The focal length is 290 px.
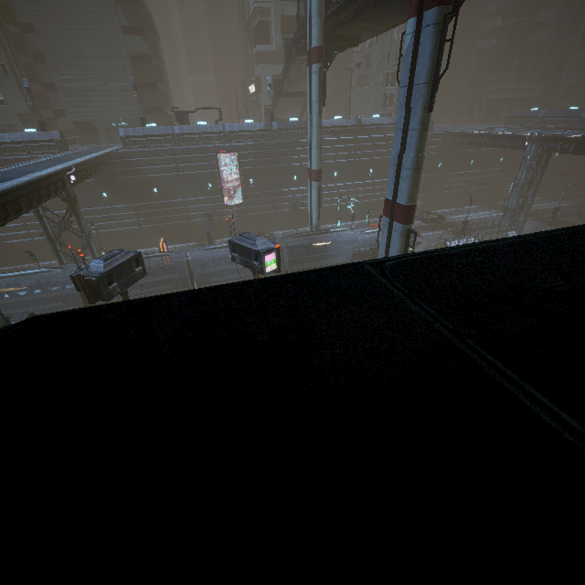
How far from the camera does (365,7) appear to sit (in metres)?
18.7

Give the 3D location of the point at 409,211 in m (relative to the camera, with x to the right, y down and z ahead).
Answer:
(6.37, -4.42, 15.98)

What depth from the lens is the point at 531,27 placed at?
54.4 meters

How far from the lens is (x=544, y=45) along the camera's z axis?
56.6 m

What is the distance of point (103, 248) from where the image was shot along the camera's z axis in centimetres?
3338

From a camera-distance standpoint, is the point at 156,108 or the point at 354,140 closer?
the point at 354,140

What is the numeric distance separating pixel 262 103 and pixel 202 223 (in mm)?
27778

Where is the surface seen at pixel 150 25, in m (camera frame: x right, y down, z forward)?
(-19.04, -35.82, 39.19)

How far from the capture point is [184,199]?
3812 centimetres

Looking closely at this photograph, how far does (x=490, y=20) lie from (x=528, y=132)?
44.9 m

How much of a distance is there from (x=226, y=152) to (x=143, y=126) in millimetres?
10281

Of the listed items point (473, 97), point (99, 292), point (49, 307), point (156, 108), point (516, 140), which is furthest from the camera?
point (473, 97)

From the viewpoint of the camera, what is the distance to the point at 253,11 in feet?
156

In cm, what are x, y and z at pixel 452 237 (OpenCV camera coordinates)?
(2137, -741, 3919)

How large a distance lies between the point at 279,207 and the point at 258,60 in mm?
31274

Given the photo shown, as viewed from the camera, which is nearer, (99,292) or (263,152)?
(99,292)

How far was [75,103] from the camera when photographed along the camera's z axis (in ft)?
127

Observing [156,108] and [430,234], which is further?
[156,108]

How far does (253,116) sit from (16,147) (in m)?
42.4

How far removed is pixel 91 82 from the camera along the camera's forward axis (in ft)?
125

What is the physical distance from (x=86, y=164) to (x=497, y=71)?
75.2 metres

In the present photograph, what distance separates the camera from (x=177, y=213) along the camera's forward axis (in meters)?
38.3

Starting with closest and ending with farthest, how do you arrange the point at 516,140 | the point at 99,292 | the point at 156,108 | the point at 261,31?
the point at 99,292 → the point at 516,140 → the point at 156,108 → the point at 261,31
